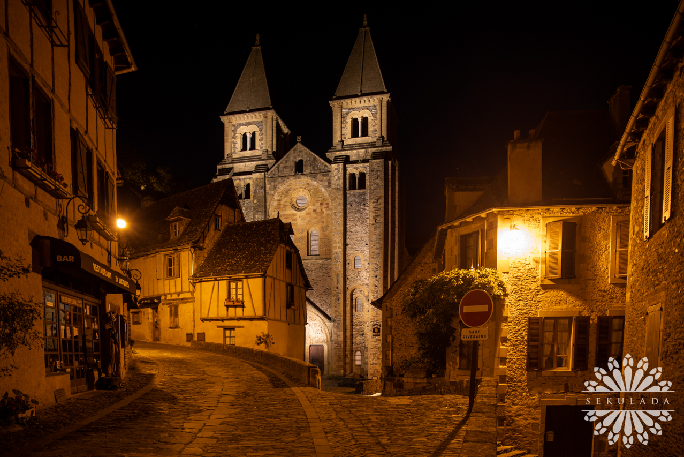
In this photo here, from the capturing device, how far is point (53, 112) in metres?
8.66

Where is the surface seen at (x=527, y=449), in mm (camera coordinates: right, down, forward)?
(5073, 6047, 13758)

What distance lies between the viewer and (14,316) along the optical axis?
20.2 ft

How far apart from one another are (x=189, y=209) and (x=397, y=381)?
16839mm

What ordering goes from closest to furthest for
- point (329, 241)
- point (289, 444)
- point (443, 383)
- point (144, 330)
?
point (289, 444) → point (443, 383) → point (144, 330) → point (329, 241)

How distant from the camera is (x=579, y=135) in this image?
54.7 ft

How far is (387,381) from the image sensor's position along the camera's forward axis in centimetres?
1845

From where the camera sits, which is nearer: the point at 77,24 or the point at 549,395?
the point at 77,24

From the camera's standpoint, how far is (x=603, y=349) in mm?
13742

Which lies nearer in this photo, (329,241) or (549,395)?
(549,395)

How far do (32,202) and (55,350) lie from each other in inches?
114

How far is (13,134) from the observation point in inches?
281

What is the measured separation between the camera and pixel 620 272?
1367cm

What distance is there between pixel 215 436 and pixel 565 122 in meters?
15.2

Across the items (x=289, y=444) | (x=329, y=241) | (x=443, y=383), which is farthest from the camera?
(x=329, y=241)

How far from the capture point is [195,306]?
25.7 m

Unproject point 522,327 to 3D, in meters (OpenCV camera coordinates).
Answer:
(5.01, 2.73, 13.96)

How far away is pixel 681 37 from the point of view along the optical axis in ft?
21.8

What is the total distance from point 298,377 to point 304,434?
7.02 meters

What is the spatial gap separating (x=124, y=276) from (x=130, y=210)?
1585 centimetres

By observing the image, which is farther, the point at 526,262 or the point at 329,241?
the point at 329,241

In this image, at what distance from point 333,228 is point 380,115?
36.2ft

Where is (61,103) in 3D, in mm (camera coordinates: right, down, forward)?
(-5085, -2259, 9109)
